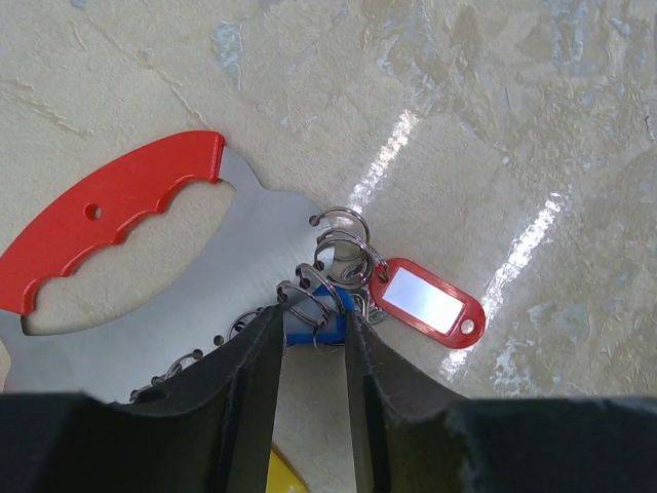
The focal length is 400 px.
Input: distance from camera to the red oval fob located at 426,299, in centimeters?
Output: 15.7
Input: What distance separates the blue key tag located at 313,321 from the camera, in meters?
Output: 0.158
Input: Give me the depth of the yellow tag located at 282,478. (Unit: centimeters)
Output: 16.0
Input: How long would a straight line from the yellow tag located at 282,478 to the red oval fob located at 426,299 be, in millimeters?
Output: 92
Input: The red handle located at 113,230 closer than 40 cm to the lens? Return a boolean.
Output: True
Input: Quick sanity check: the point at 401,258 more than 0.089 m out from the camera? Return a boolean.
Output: True
